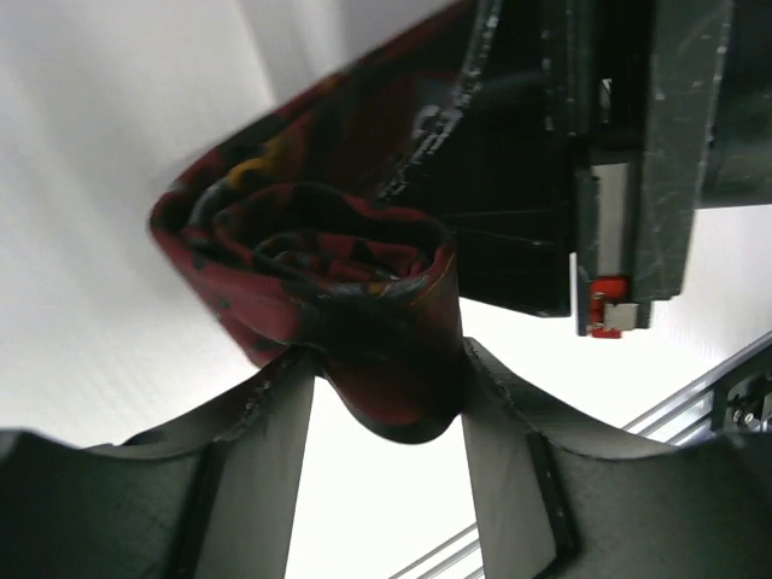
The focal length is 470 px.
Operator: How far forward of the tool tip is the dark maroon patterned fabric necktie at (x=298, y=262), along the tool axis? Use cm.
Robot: 0.9 centimeters
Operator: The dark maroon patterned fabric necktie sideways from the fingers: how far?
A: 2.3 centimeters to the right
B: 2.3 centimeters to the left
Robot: B: 2.3 centimeters to the left
